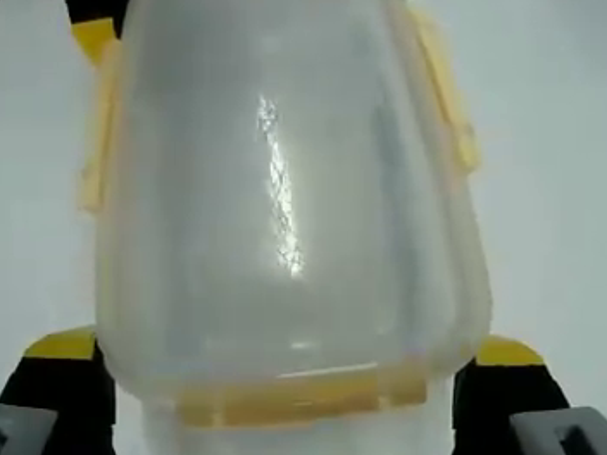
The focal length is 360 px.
Could you estimate how far point column 581, row 124 is from the camera? Measure in cm.
approx. 18.1 cm

How long would a straight line from point column 581, row 124 to point column 500, row 111 be? Measure in cm.
approx. 6.9 cm

Point column 54, row 359 or point column 23, row 235: which one is farther away from the camera?
point column 23, row 235

Check which of point column 2, row 349 and point column 59, row 21 is farther from the camera.
point column 59, row 21

